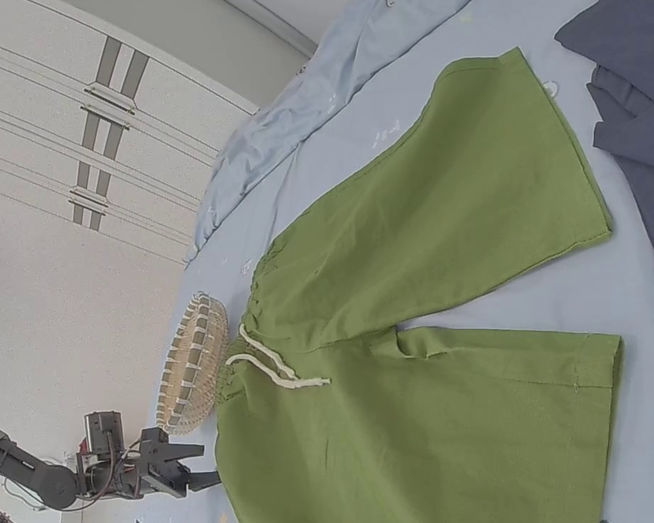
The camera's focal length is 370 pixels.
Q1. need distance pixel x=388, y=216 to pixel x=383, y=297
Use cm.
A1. about 9.8 centimeters

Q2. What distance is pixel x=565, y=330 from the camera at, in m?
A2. about 0.188 meters

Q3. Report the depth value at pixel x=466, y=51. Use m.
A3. about 0.448 meters

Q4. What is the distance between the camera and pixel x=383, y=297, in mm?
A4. about 304 millimeters

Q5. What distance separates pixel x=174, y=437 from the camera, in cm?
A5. about 77.4 centimeters

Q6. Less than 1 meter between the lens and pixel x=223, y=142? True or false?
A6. false

